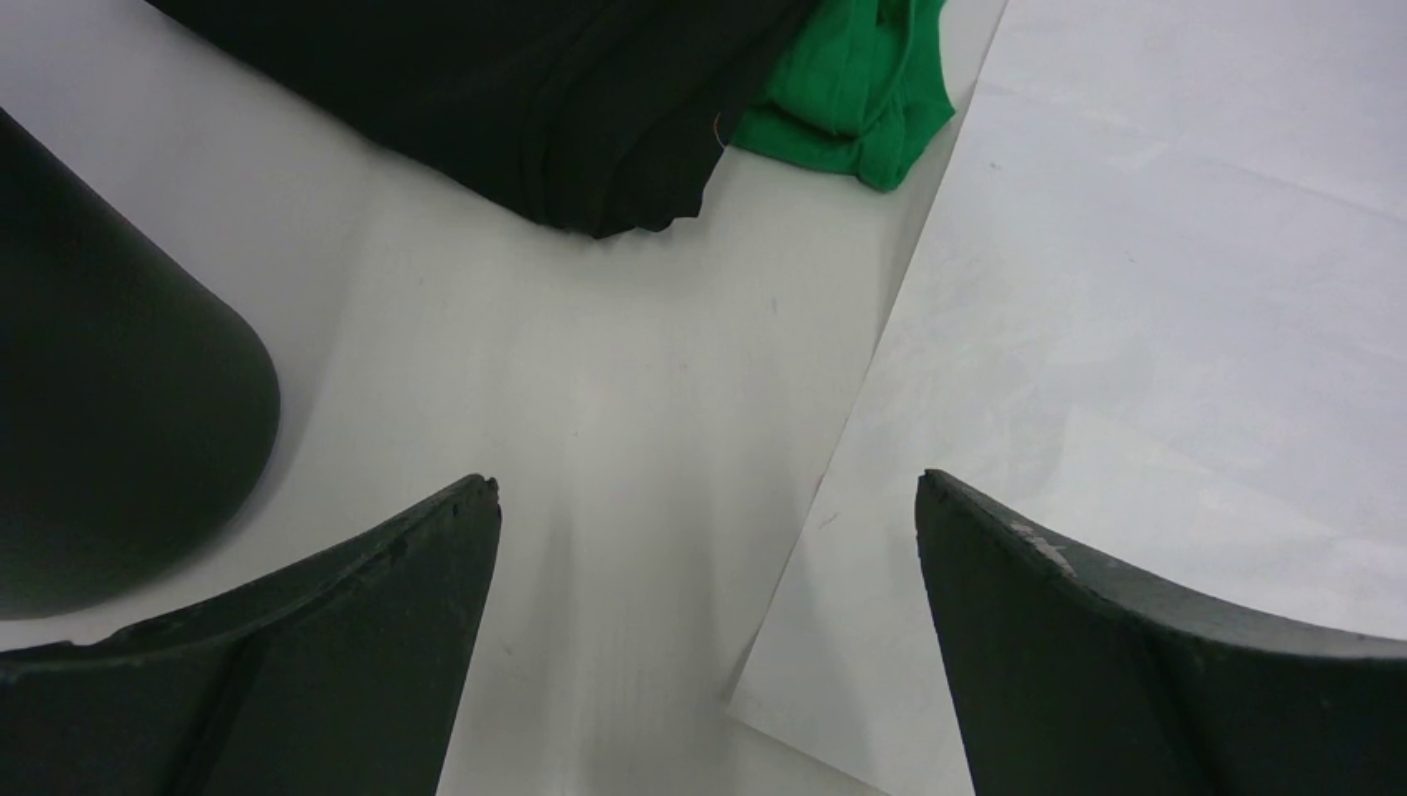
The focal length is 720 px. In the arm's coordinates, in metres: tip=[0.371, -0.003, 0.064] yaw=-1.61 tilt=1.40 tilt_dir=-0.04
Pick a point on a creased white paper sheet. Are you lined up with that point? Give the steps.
Creased white paper sheet: at (1140, 365)
Where the gripper would land if lowered straight down: (705, 563)
Offset right in the image: about 0.139 m
Offset up in the image: about 0.062 m
Image right, in the arm's axes = (cos(yaw), sin(yaw)) = (cos(-1.61), sin(-1.61)) = (-0.039, -0.999)
Image up, in the arm's axes = (-sin(yaw), cos(yaw)) = (0.999, -0.039)
Move = offset right * image right + offset up * image up = 0.139 * (-0.039, -0.999) + 0.062 * (0.999, -0.039) = (0.057, -0.141) m
Target = tip + move = (0.371, -0.003) + (0.057, -0.141) = (0.428, -0.144) m
Length of the move = sqrt(0.057^2 + (-0.141)^2) = 0.152 m
Lined up (within 0.02 m)? 0.152 >= 0.02, so no
